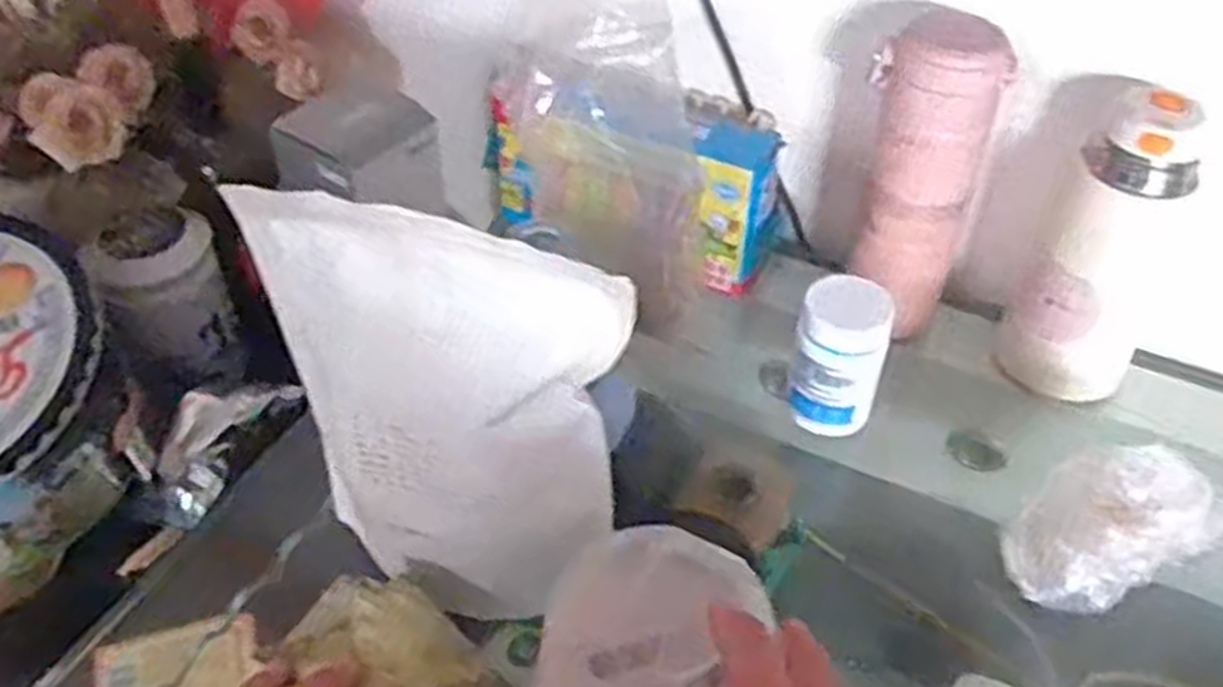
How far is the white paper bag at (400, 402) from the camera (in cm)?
47.8
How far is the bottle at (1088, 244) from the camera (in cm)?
62.7
